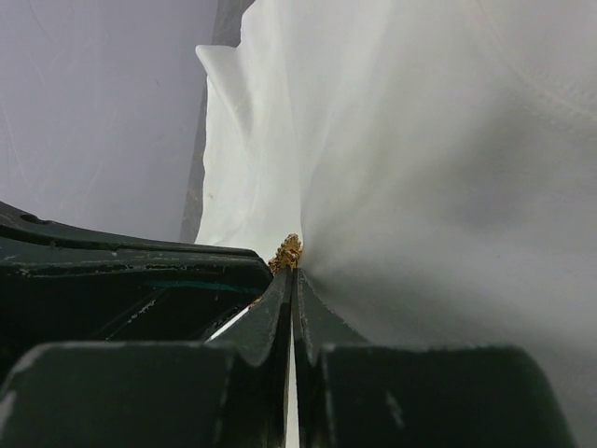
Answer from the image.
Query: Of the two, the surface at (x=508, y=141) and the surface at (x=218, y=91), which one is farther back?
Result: The surface at (x=218, y=91)
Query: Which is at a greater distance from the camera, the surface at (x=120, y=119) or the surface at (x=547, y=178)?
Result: The surface at (x=120, y=119)
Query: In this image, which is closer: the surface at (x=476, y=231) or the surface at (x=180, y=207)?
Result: The surface at (x=476, y=231)
